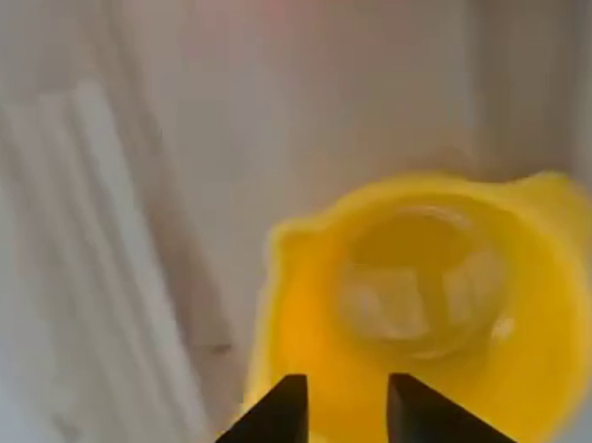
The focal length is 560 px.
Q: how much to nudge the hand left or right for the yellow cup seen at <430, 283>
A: Maybe 25 millimetres to the right.
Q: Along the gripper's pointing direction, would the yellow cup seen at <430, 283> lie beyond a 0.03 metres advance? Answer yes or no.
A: yes
